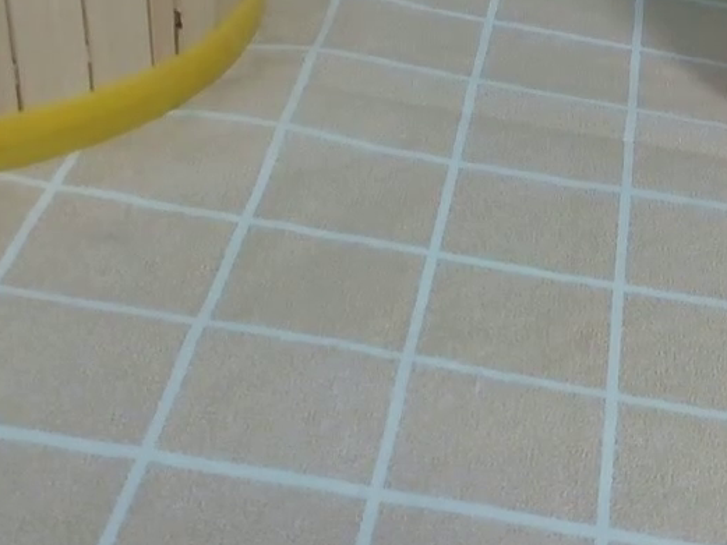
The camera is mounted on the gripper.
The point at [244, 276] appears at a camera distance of 12.3 in.
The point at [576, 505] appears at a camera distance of 10.5 in.
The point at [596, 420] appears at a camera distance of 11.2 in.
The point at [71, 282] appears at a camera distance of 12.1 in.
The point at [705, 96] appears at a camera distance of 15.3 in.
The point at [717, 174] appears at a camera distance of 14.1 in.
